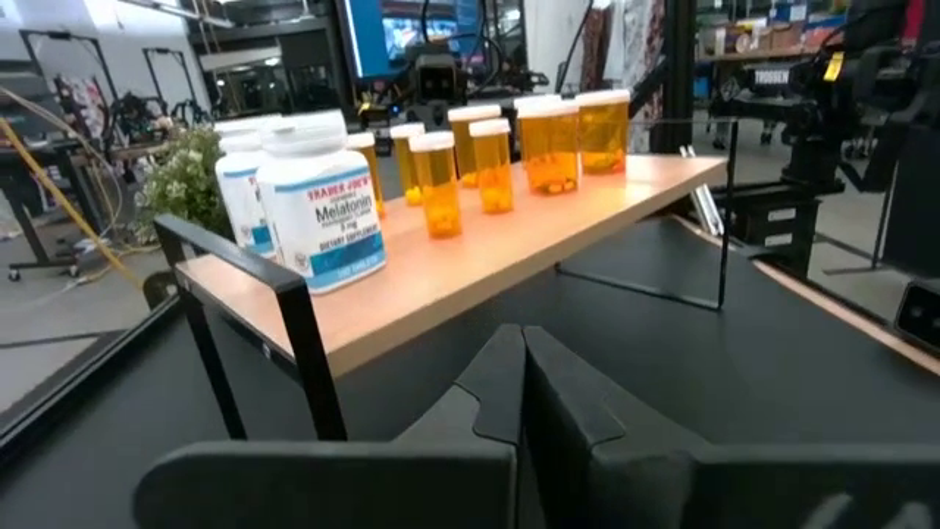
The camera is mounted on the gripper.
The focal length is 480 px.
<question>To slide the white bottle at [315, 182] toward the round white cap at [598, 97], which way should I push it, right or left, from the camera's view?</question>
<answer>right</answer>
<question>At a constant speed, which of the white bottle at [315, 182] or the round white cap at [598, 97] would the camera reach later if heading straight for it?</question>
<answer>the round white cap</answer>
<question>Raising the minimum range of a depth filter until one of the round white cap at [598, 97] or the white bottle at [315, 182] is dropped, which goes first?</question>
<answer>the white bottle</answer>
